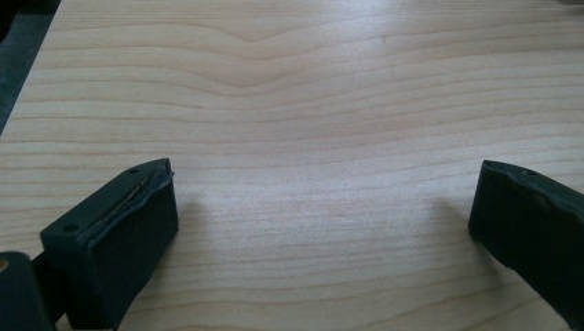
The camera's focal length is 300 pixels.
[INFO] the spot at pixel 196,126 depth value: 11.4 cm
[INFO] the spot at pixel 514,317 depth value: 8.6 cm
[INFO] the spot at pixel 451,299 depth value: 8.9 cm
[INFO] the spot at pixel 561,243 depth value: 6.1 cm
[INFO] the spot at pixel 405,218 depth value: 9.9 cm
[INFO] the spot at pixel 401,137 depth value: 11.2 cm
